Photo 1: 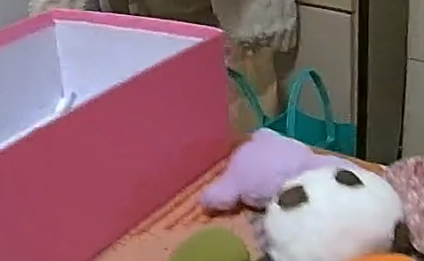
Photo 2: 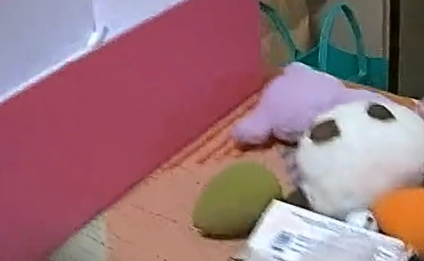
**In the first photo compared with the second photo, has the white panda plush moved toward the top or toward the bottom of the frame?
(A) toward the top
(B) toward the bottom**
(B)

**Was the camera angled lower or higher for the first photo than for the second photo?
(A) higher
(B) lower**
(A)

